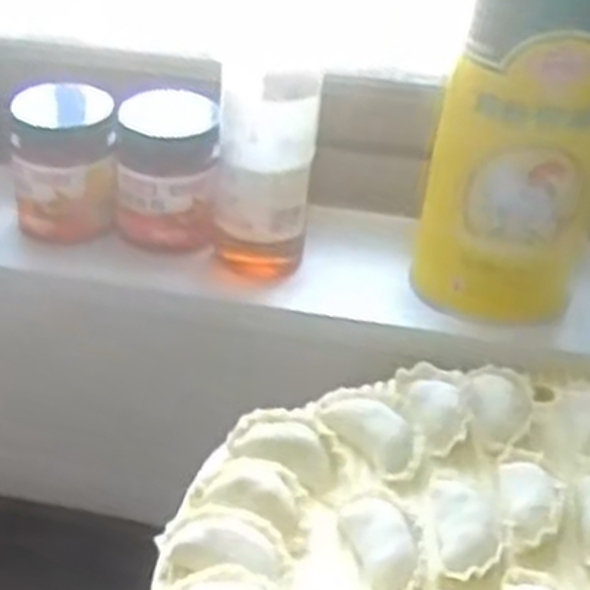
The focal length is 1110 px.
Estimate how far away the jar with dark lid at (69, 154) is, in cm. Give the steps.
Edges: (62, 82), (62, 244)
True size: about 10.7 cm
Size in the image = 244 - 82 = 162 px
Distance = focal length * true size / size in the image = 1110 * 10.7 / 162 = 73.3 cm
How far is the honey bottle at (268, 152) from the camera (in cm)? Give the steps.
Edges: (274, 54), (254, 278)
True size: about 13.9 cm
Size in the image = sqrt((274 - 254)^2 + (278 - 54)^2) = 225 px
Distance = focal length * true size / size in the image = 1110 * 13.9 / 225 = 68.6 cm
